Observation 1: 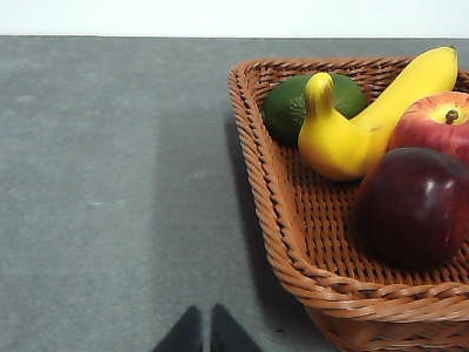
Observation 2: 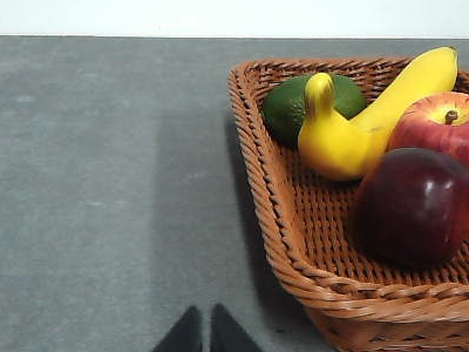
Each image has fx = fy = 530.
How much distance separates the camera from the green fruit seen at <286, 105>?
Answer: 40.9cm
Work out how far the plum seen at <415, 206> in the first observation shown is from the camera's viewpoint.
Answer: 28.3cm
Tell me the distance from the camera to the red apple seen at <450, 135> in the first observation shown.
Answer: 32.1cm
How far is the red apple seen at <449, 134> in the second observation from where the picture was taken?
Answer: 32.2cm
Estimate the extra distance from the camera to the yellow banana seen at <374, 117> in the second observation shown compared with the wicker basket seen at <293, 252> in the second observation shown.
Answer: 14.2cm
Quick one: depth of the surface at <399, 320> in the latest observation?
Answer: 21.3cm
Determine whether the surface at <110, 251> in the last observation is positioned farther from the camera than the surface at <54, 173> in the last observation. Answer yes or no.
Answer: no
